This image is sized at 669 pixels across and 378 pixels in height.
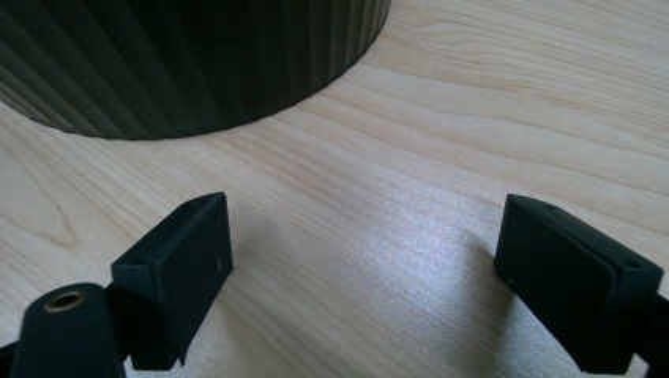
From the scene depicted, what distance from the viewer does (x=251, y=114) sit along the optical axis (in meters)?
0.12

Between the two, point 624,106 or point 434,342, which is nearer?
point 434,342

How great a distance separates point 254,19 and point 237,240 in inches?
2.49

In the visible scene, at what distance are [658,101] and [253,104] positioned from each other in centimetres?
15.5

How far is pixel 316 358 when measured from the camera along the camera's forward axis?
89 mm

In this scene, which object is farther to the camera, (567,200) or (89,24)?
(567,200)

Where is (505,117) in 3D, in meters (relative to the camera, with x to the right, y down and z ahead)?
(0.065, -0.027, 0.129)

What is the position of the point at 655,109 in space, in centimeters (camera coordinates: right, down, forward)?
(12.3, -3.1, 13.1)

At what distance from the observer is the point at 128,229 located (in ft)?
0.35

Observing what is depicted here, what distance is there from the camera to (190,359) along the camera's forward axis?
8.9 cm

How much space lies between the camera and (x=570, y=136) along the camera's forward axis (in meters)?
0.12

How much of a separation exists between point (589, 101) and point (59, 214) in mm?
194

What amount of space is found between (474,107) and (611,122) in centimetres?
5.1

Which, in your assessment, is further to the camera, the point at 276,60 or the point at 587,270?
the point at 276,60

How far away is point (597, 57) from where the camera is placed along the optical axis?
0.474ft

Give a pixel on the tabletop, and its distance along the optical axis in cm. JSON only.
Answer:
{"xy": [474, 118], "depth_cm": 12.8}

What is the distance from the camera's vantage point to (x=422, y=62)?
0.468 feet

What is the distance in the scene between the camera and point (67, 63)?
91mm
